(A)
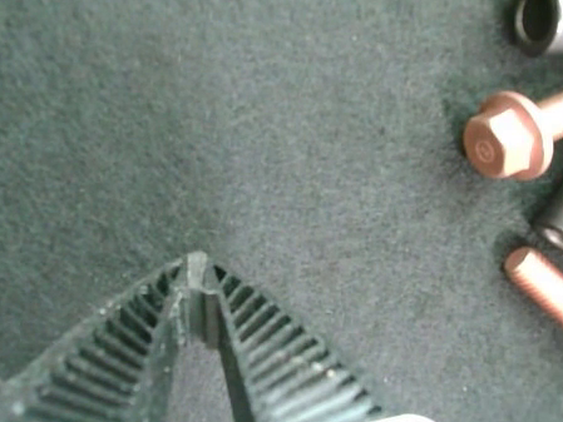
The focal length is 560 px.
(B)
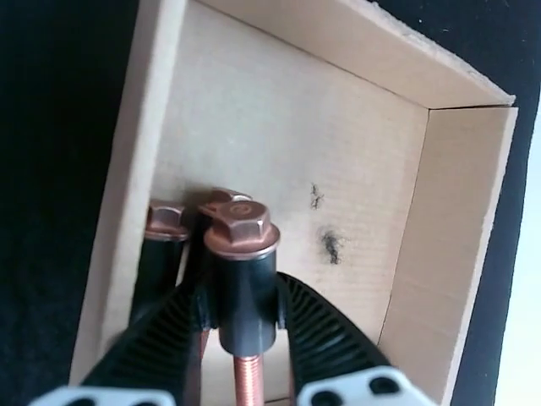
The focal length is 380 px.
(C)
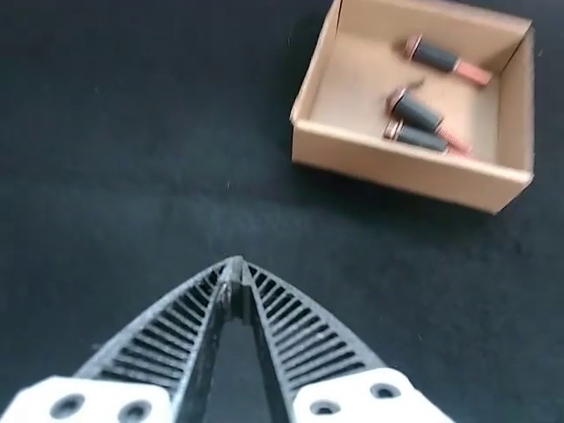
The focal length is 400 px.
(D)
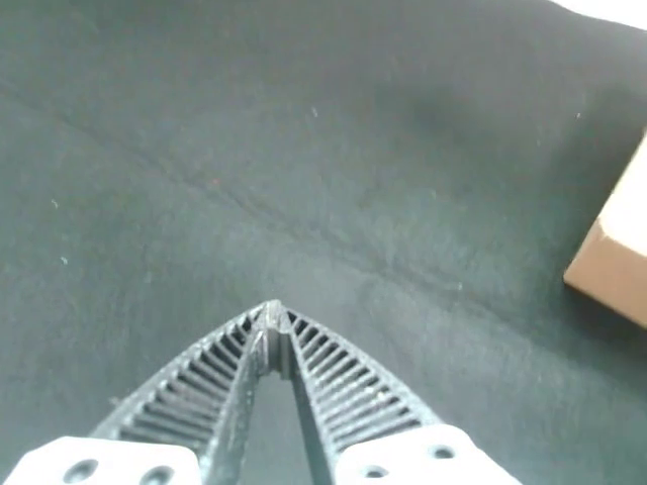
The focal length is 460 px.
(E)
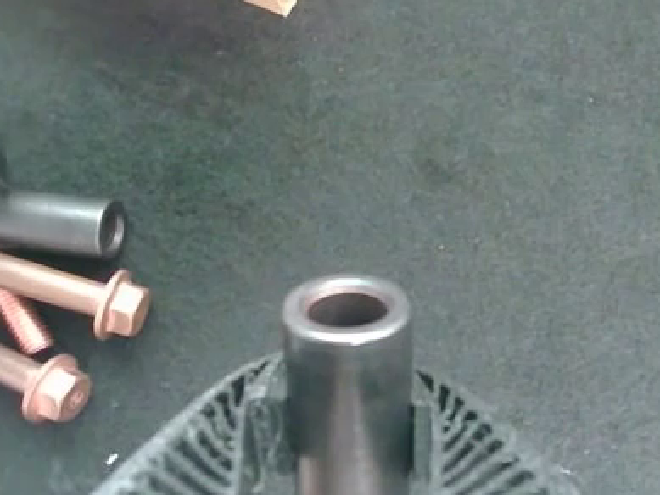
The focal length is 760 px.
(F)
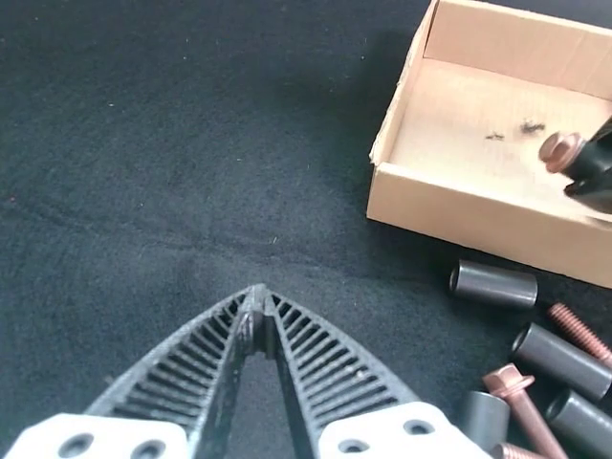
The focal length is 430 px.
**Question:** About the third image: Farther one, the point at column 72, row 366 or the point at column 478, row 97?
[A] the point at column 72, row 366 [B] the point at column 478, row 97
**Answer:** B

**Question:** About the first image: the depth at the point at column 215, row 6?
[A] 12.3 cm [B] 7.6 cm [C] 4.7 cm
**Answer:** A

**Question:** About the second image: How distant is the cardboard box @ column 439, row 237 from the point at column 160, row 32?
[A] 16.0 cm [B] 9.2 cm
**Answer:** A

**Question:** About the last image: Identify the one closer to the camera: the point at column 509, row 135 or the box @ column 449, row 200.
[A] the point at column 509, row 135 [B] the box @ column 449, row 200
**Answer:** B

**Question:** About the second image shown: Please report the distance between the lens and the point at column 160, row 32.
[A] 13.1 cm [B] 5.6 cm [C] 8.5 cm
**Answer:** C

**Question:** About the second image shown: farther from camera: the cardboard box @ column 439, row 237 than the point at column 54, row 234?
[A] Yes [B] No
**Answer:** A

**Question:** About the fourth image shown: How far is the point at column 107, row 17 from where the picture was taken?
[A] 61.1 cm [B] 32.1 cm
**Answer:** B

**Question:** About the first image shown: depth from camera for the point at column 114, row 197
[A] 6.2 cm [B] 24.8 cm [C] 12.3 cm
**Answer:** C

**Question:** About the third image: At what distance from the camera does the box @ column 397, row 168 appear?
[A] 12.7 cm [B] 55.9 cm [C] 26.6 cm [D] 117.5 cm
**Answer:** C

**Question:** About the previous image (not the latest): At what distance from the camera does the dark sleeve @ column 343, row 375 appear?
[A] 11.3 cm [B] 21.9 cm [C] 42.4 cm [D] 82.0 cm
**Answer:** A

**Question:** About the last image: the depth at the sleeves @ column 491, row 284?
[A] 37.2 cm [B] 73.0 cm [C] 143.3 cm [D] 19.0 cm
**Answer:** D

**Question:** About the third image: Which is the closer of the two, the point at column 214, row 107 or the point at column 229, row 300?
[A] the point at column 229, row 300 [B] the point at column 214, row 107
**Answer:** A

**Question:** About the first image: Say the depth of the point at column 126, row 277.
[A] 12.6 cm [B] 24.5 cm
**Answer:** A

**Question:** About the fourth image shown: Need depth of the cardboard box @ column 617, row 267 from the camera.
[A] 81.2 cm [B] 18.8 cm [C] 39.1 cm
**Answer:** B

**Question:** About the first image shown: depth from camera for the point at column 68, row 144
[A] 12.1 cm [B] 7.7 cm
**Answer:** A

